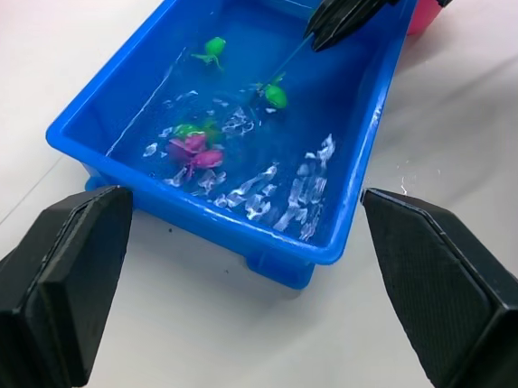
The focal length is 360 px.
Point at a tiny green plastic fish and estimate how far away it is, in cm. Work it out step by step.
Pixel: (214, 46)
Endpoints: (207, 62), (218, 37)
Apparent span = √((218 − 207)² + (62 − 37)²) = 27 px
True span ≈ 2.5 cm
Distance from the camera = focal length × true span / apparent span = 360 × 2.5 / 27 = 33.3 cm
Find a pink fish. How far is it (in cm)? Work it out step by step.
Pixel: (210, 159)
Endpoints: (189, 167), (222, 154)
Apparent span = √((222 − 189)² + (167 − 154)²) = 35 px
True span ≈ 2.7 cm
Distance from the camera = focal length × true span / apparent span = 360 × 2.7 / 35 = 27.8 cm
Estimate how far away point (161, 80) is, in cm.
29.5
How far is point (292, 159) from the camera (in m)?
0.273
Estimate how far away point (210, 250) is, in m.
0.248
